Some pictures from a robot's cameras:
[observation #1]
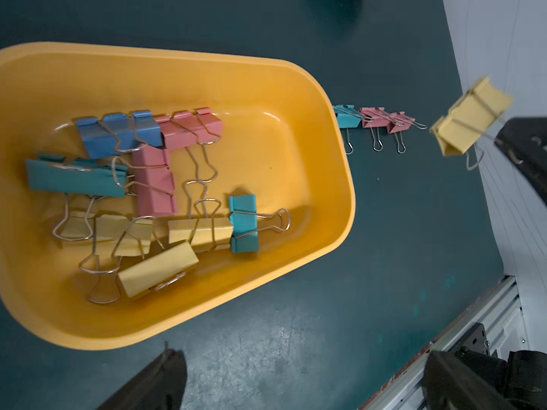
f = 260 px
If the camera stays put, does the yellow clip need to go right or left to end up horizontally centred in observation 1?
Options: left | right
left

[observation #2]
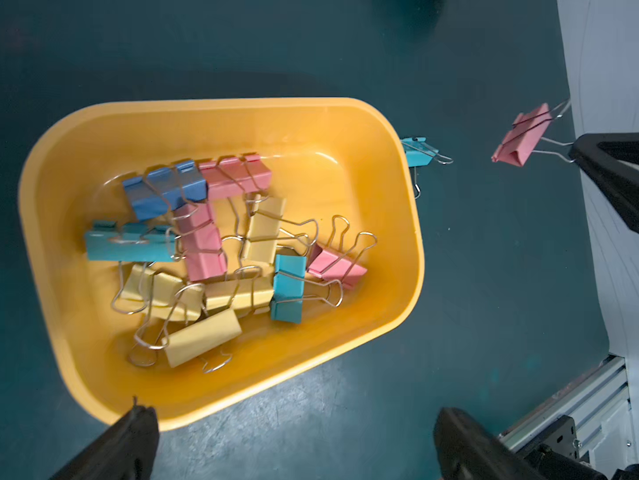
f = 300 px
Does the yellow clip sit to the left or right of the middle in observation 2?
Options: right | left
left

